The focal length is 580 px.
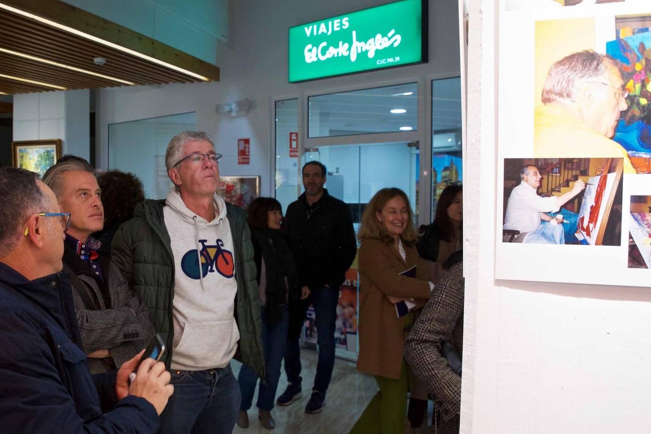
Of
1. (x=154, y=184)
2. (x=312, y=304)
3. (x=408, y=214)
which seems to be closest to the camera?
(x=408, y=214)

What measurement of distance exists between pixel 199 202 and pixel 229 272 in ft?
0.99

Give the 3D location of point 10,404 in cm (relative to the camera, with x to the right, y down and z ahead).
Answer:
(-58, 35, 102)

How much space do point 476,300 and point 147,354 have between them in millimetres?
1343

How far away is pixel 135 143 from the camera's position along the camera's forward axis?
345 inches

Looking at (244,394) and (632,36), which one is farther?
(244,394)

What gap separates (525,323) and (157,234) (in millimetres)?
1489

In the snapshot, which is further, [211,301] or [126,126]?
[126,126]

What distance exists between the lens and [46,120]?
839 centimetres

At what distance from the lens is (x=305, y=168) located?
512cm

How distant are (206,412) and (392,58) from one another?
458cm

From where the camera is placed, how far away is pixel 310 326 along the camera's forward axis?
6544 mm

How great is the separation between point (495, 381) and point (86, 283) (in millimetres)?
1383

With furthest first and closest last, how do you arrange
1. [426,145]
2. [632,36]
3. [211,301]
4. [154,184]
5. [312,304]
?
[154,184] > [426,145] > [312,304] > [211,301] > [632,36]

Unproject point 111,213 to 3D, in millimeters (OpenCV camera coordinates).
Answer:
(-1041, -18, 2729)

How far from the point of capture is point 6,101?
9.18m

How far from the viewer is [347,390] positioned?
488 cm

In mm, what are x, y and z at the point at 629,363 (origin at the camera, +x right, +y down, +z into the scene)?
(487, 237, 987)

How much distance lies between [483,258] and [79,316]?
1.30 meters

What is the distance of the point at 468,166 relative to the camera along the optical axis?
1.04 meters

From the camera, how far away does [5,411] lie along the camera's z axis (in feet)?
3.35

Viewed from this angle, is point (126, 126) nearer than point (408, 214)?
No

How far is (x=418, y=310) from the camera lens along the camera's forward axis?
10.8 ft
